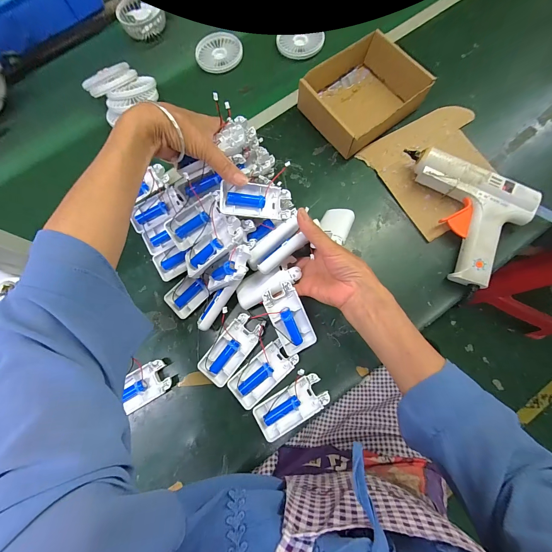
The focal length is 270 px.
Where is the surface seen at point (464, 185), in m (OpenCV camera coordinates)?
(0.268, -0.129, 0.378)

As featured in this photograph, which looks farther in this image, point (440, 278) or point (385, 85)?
point (385, 85)

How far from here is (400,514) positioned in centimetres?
20.5

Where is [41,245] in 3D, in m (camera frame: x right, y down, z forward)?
(-0.174, -0.023, 0.197)

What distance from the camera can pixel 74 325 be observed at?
0.191 m

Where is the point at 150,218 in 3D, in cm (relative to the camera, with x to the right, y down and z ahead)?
(-19.3, -8.8, 41.0)

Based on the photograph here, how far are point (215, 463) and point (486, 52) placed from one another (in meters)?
0.784

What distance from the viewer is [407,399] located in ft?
0.932

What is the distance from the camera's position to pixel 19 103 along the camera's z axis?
483 millimetres

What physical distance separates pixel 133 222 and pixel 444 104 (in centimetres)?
55.8

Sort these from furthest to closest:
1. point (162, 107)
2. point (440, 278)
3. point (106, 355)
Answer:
1. point (440, 278)
2. point (162, 107)
3. point (106, 355)

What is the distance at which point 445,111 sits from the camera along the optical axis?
1.454 ft

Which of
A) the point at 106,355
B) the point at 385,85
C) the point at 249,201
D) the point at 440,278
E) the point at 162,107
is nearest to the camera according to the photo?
the point at 106,355

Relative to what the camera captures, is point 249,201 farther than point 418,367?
Yes

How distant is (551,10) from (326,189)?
0.522 m

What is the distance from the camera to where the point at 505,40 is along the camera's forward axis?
1.521ft

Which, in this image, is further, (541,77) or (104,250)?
(541,77)

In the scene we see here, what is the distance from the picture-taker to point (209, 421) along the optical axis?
0.356 metres

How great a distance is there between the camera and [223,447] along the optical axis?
1.133 feet

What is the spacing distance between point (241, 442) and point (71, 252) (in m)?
0.297

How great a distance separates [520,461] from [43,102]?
82.9 centimetres

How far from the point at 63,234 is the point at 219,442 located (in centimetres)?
30.2

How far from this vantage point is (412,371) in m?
0.275
